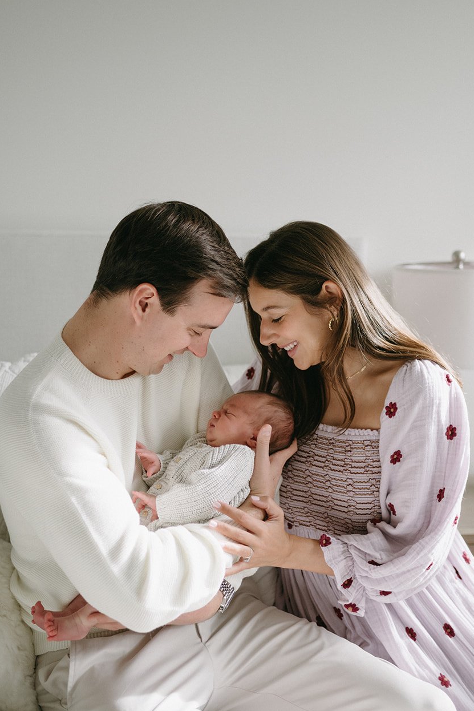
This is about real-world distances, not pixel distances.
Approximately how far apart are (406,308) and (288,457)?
0.84m

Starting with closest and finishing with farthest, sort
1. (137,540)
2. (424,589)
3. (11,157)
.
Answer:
(137,540), (424,589), (11,157)

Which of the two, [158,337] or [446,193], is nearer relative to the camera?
[158,337]

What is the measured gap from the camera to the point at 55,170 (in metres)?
2.19

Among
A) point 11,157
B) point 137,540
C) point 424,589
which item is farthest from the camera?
point 11,157

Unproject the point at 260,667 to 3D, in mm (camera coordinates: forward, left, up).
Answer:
(1353, -44, -573)

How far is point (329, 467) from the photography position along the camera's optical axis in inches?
60.1

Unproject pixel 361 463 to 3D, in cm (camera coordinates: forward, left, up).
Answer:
(149, -25, -22)

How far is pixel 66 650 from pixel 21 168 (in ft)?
4.54

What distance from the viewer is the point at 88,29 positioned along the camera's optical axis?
7.00 feet

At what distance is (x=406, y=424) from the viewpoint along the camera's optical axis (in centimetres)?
141

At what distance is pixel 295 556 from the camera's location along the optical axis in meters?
1.41

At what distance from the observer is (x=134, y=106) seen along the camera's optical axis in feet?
7.21

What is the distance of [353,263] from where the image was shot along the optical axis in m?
1.48

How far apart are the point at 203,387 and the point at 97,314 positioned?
33 centimetres

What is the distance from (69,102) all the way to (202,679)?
5.25 ft

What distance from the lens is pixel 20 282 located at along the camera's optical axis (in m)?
2.13

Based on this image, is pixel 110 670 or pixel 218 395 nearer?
pixel 110 670

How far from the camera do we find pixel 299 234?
1.46 metres

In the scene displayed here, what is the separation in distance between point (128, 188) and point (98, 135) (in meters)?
0.17

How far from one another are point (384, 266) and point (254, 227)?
46 cm

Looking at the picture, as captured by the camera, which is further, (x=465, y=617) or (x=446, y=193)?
(x=446, y=193)

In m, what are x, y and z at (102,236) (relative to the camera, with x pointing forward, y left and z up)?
(2.17, 0.38, 0.34)
